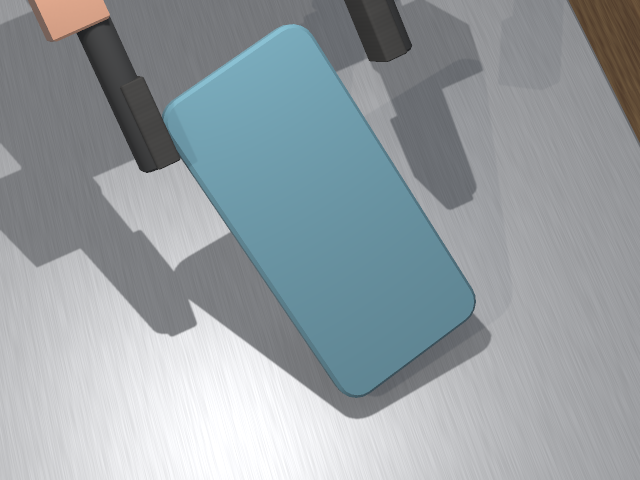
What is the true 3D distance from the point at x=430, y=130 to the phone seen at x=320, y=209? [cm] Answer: 12.4 cm.
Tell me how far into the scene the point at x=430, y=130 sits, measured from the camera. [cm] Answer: 69.0 cm.
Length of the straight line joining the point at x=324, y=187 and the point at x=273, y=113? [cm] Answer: 3.8 cm.
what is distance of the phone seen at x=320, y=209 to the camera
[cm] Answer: 58.6 cm.
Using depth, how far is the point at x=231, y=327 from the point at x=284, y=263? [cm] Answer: 6.2 cm.
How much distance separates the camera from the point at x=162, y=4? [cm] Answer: 73.1 cm.
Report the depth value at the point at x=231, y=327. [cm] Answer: 63.3 cm.
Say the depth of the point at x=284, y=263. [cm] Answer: 58.5 cm.
